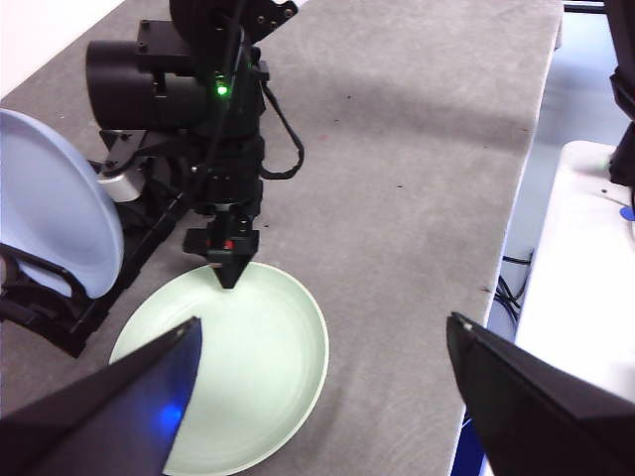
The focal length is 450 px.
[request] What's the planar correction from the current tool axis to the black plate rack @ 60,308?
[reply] left by 26.8 cm, down by 15.5 cm
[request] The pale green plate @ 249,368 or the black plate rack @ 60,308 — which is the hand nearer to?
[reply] the pale green plate
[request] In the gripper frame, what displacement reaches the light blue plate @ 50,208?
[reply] left by 27.5 cm, down by 5.9 cm, forward by 32.9 cm
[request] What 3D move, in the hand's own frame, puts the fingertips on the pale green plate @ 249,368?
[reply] left by 7.1 cm, down by 18.9 cm, forward by 24.6 cm
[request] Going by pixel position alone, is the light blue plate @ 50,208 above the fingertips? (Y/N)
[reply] Y
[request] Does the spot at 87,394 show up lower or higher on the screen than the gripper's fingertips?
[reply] lower
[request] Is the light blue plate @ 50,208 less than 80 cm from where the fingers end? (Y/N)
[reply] Y
